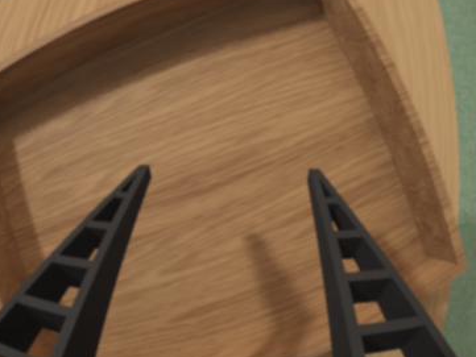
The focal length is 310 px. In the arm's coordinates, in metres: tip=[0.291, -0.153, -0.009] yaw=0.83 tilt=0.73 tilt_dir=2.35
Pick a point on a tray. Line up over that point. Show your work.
Tray: pixel (220, 162)
Going straight down, the gripper lands at: (229, 180)
Gap right in the image ≈ -0.005 m
Gap up in the image ≈ 0.010 m
Image right, in the arm's axes = (cos(yaw), sin(yaw)) = (cos(0.83), sin(0.83)) = (0.675, 0.738)
Image up, in the arm's axes = (-sin(yaw), cos(yaw)) = (-0.738, 0.675)
Move = gap right × image right + gap up × image up = -0.005 × (0.675, 0.738) + 0.010 × (-0.738, 0.675) = (-0.011, 0.003) m
Goal = tip + move = (0.291, -0.153) + (-0.011, 0.003) = (0.280, -0.150) m
Distance to move = √((-0.011)² + 0.003²) = 0.011 m
Lined up to begin with (within 0.02 m)? 0.011 < 0.02, so yes
